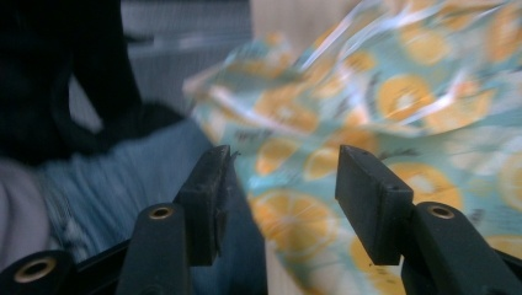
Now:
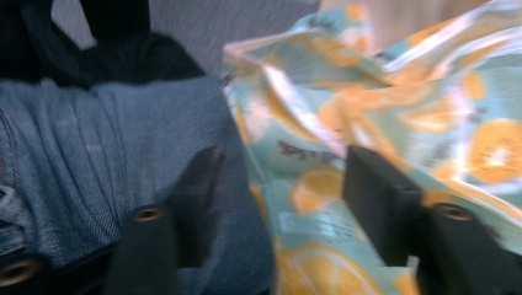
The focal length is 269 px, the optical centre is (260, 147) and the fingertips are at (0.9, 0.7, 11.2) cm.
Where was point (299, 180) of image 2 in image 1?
[257, 155]
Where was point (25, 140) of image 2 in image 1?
[72, 194]
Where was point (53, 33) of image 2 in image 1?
[74, 125]
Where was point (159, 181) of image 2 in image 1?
[171, 196]
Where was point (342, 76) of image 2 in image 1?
[276, 83]
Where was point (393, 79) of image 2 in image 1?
[310, 73]
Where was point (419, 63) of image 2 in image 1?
[326, 57]
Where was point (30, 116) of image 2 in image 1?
[70, 177]
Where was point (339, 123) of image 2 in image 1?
[270, 108]
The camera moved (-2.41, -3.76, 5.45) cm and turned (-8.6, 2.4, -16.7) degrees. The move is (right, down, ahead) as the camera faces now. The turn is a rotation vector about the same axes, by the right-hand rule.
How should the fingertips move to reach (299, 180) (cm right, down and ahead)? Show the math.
Same point in image 1: (257, 155)
Lens distortion: small
Without the rotation = (257, 155) rotated by (8.6, -2.4, 16.7) degrees = (249, 112)
Parallax in y = 112 - 180 = -68 px
Pixels from centre = 112 - 147 = -35 px
Depth = (focal length * move down - pixels from centre * move ahead) / parallax = (269 * (-3.76) - (-35) * 5.45) / (-68) = (-1011.44 - (-190.75)) / (-68) = -820.69 / (-68) = 12.1 cm
Right of the camera = (x - centre x) * depth / focal length = (299 - 260) * 12.1 / 269 = 1.8 cm
Down from the camera = (y - centre y) * depth / focal length = (180 - 147) * 12.1 / 269 = 1.5 cm
From the fingertips = (right, down, depth) - fingertips = (1.8, 1.5, 12.1) - (0.9, 0.7, 11.2) = (0.9, 0.8, 0.9) cm
Is that point where the fingertips would close? maybe
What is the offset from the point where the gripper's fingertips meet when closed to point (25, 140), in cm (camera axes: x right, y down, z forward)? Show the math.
Same point in image 1: (72, 194)
Lens distortion: small
Without the rotation = (72, 194) rotated by (8.6, -2.4, 16.7) degrees = (55, 95)
Parallax in y = 95 - 140 = -45 px
Pixels from centre = 95 - 147 = -52 px
Depth = (focal length * move down - pixels from centre * move ahead) / parallax = (269 * (-3.76) - (-52) * 5.45) / (-45) = (-1011.44 - (-283.4)) / (-45) = -728.04 / (-45) = 16.2 cm
Right of the camera ≈ -14.4 cm
Down from the camera ≈ -0.4 cm
From the fingertips = (right, down, depth) - fingertips = (-14.4, -0.4, 16.2) - (0.9, 0.7, 11.2) = (-15.3, -1.1, 5.0) cm
Is that point where the fingertips would close? no
